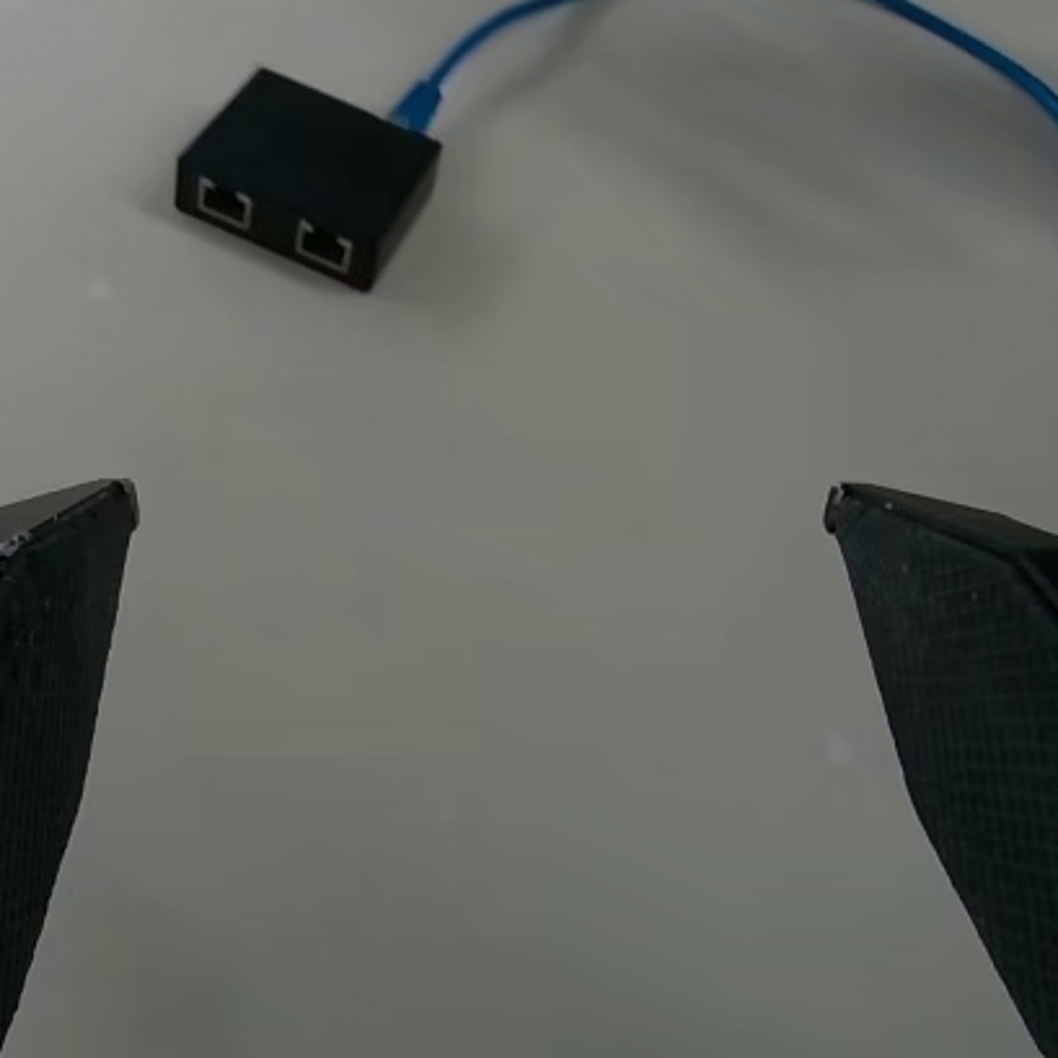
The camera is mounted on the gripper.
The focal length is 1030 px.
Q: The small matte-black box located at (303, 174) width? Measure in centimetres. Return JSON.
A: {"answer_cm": 5.2}
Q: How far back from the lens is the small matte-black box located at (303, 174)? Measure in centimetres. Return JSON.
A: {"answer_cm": 23.1}
